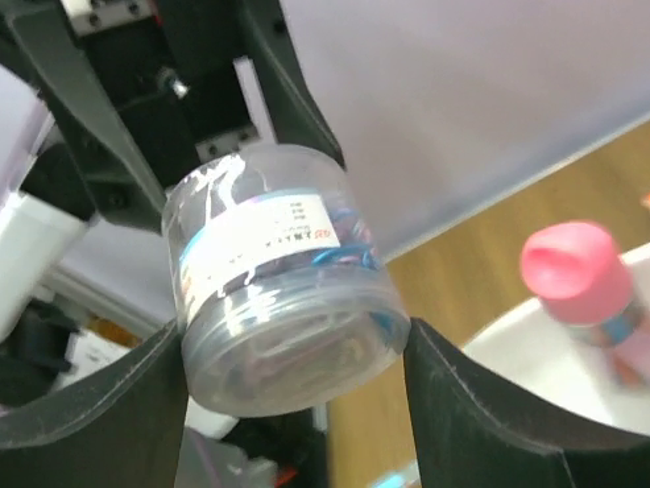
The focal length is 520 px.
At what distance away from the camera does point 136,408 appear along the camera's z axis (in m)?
0.10

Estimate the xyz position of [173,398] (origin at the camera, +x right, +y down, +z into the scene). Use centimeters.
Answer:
(-3.6, 3.7, 12.2)

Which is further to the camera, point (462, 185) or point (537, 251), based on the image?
point (462, 185)

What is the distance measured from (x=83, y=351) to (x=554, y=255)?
1.521 feet

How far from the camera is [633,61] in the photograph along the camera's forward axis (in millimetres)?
651

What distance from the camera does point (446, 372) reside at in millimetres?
100

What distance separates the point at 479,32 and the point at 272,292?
0.59 meters

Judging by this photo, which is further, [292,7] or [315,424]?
[315,424]

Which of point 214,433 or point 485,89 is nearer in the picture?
point 214,433

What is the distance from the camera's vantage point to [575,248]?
0.23 m

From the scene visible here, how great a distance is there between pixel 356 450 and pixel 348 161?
0.39 metres

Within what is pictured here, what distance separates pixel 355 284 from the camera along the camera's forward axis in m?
0.12

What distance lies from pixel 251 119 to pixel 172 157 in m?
0.05

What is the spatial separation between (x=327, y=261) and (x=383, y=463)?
1.828ft

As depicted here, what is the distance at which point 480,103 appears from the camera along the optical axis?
679mm

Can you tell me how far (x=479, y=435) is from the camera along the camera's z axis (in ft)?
0.26

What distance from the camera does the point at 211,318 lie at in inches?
4.56

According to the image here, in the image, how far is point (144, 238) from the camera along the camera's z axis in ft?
2.64

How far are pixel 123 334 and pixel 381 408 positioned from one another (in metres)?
0.46

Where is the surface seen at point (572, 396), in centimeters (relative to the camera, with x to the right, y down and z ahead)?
(15.6, 9.6, 32.1)

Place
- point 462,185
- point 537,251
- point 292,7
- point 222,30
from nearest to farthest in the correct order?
point 537,251 → point 222,30 → point 292,7 → point 462,185

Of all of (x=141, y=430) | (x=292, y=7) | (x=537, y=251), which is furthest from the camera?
(x=292, y=7)

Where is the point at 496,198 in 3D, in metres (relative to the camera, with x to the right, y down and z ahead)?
(0.247, -0.065, 0.750)
